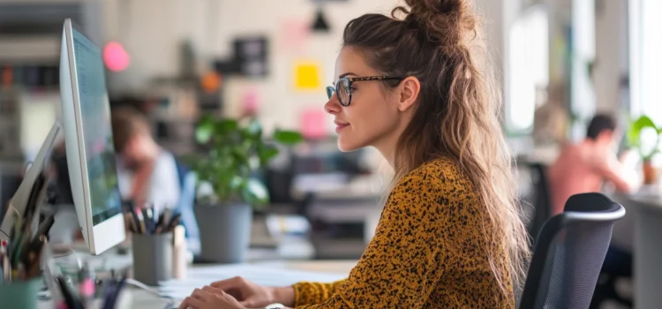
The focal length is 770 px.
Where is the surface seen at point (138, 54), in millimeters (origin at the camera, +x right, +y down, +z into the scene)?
(-2050, -1065, 8234)

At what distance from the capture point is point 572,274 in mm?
1018

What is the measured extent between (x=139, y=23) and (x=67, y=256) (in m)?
6.62

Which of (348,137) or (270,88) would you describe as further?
(270,88)

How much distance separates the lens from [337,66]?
1453 mm

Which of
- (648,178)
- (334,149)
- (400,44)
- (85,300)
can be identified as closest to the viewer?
(85,300)

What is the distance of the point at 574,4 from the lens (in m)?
6.60

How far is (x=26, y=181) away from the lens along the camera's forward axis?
1.44m

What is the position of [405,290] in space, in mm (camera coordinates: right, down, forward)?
(109, 200, 1136)

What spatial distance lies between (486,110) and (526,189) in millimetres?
4695

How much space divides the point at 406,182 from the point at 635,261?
106 inches

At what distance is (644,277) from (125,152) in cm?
268

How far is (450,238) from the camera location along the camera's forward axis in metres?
1.19

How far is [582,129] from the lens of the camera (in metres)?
6.46

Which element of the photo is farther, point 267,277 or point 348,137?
point 267,277

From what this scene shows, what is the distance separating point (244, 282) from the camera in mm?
1493

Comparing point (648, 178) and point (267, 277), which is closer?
point (267, 277)

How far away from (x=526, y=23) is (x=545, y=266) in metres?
7.36

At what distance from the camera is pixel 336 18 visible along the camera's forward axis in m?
8.35

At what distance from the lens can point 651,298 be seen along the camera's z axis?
3332 mm

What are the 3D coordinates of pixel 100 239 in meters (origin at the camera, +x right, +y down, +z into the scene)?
(-0.44, 0.16, 1.49)

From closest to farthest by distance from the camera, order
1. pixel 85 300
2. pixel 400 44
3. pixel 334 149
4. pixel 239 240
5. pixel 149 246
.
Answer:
pixel 85 300 < pixel 400 44 < pixel 149 246 < pixel 239 240 < pixel 334 149

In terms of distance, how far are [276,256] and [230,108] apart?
5915 mm
